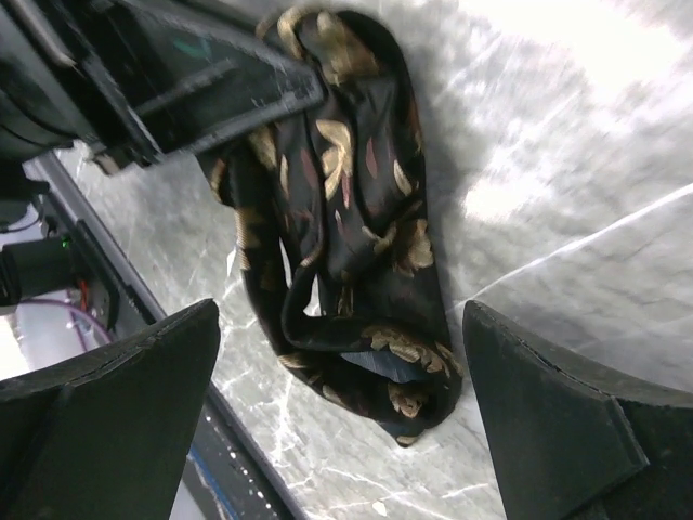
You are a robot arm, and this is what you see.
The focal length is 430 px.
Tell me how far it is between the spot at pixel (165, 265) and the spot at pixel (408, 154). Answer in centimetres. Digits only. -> 27.7
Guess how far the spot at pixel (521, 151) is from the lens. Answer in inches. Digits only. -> 5.9
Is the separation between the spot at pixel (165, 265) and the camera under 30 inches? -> Yep.
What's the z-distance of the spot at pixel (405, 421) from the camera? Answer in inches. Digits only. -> 6.0
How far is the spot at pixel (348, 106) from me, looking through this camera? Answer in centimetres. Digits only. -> 16.7
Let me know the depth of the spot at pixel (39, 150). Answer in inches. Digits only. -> 8.8
